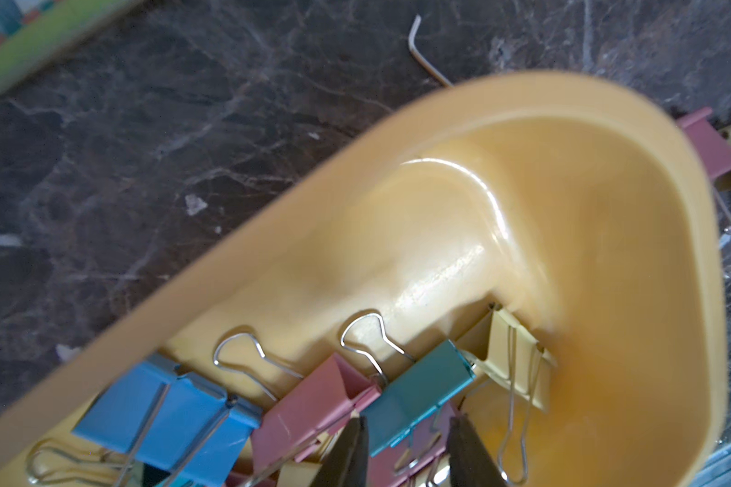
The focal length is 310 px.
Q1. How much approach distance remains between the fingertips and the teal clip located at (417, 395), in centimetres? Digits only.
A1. 2.8

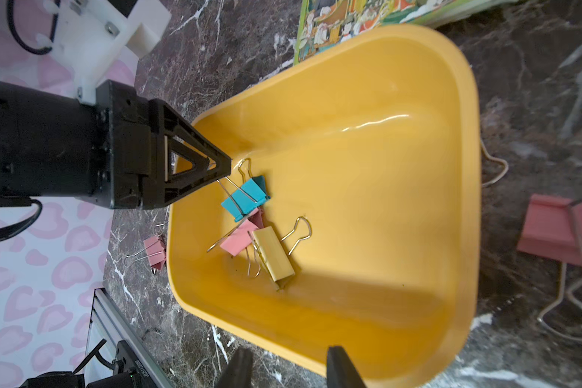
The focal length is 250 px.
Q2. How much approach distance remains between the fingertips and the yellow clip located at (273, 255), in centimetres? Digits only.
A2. 12.1

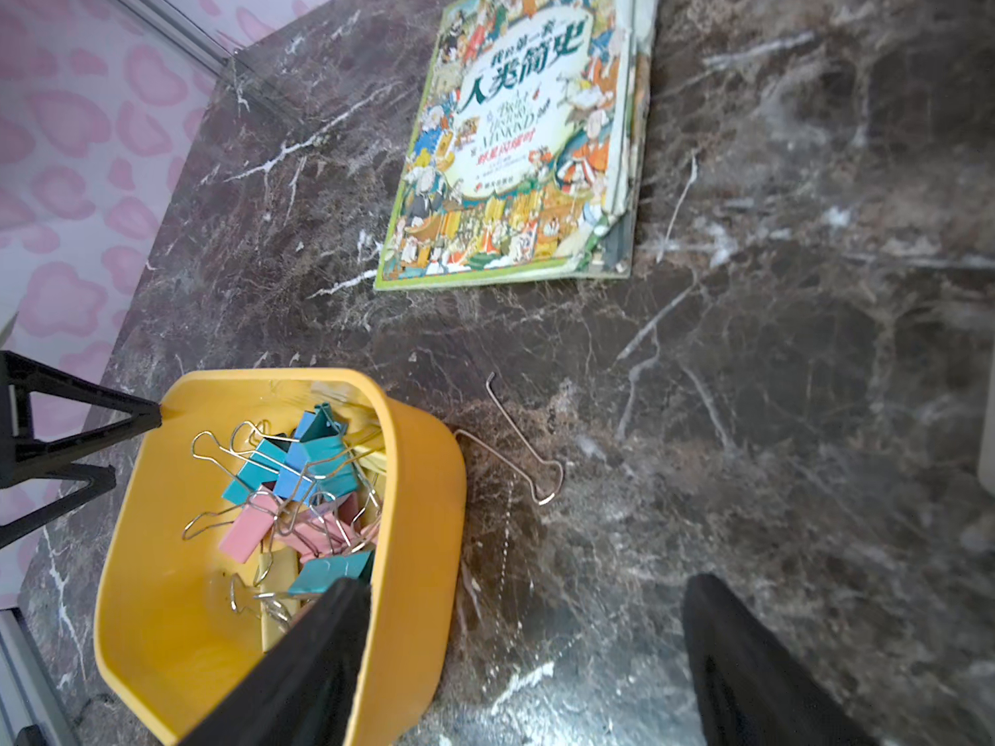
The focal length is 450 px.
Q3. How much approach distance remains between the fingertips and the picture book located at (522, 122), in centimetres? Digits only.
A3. 24.3

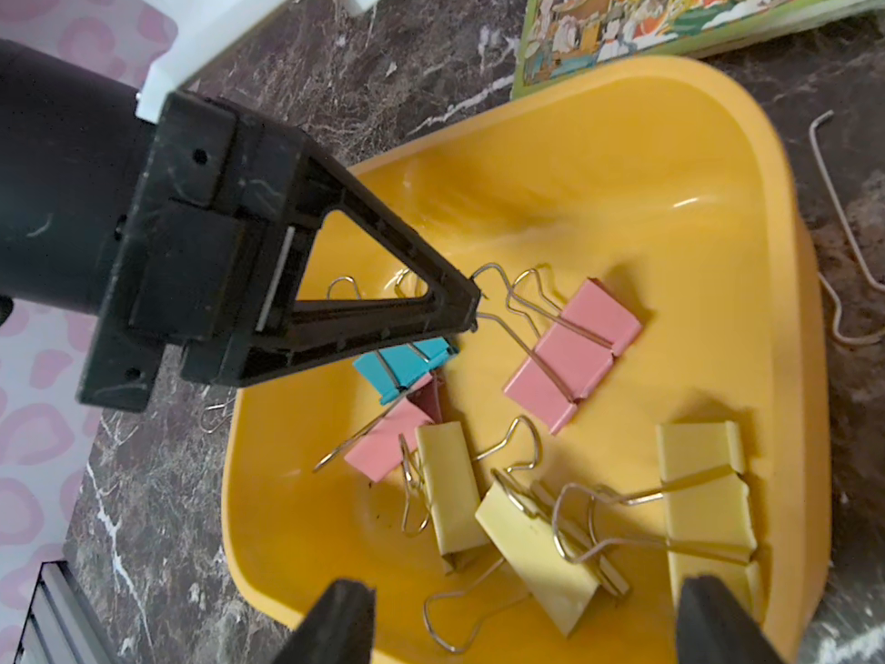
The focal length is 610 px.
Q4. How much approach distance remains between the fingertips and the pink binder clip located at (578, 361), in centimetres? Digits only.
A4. 12.6

